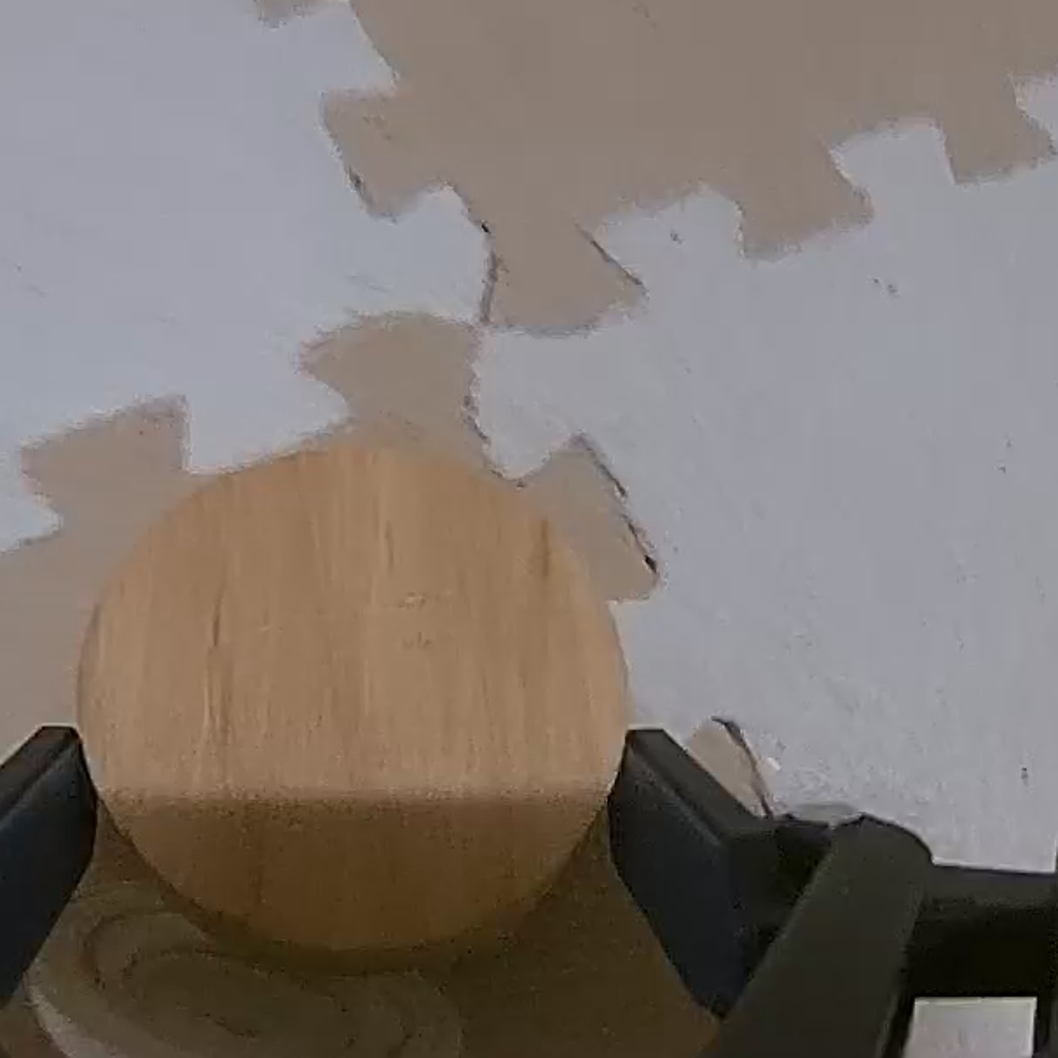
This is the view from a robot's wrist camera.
(1) If a printed copy of the photo were rotated by 180 degrees twice, where would the round wooden lid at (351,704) be, left or right?
Solution: left
(2) If the round wooden lid were pushed to the left in the image, would it end up nearer the photo's centre?
Solution: no
